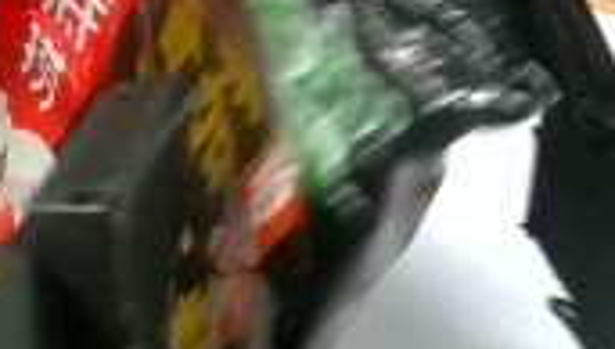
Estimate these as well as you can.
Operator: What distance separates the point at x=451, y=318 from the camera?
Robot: About 33.6 centimeters.
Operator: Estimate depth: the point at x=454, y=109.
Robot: It's about 9.5 centimeters away.
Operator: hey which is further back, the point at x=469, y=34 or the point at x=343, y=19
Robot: The point at x=343, y=19 is more distant.
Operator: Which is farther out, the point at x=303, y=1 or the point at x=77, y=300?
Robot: It's the point at x=303, y=1.
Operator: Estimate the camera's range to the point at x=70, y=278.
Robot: It's about 7.3 centimeters away.
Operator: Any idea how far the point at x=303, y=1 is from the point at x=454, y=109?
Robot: It comes to 3.4 centimeters.
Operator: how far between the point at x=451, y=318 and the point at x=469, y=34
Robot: They're about 25.9 centimeters apart.
